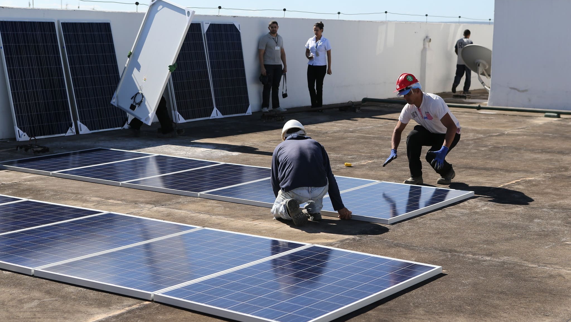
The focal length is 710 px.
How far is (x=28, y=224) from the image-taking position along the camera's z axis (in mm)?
7094

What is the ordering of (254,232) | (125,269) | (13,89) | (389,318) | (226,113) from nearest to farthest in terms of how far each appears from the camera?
1. (389,318)
2. (125,269)
3. (254,232)
4. (13,89)
5. (226,113)

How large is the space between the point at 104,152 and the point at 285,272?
688cm

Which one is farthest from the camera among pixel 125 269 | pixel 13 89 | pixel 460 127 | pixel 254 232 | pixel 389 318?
pixel 13 89

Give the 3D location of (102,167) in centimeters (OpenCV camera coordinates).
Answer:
(-265, 9, 1027)

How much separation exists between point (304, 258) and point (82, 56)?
960 centimetres

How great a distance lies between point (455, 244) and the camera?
21.2 feet

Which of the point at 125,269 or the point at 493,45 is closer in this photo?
the point at 125,269

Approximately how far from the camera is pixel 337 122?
15.9m

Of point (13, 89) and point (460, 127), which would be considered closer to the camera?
point (460, 127)

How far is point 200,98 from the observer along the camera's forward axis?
52.3 ft

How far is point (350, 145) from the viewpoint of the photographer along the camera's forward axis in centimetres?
1265

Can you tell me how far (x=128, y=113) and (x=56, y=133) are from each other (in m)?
1.42

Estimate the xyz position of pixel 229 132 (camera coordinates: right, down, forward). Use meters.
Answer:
(-1.12, -0.57, 14.16)

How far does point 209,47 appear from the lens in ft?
53.3

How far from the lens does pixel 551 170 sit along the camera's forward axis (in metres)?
10.1

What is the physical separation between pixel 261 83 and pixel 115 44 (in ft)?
13.7

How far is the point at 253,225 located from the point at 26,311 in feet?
9.14

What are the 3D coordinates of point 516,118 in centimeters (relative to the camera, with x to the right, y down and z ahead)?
(543, -100, 1661)

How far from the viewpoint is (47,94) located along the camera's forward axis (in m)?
13.4

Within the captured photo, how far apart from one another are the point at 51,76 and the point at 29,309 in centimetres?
938

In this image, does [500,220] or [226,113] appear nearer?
[500,220]

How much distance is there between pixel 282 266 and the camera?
5652 millimetres
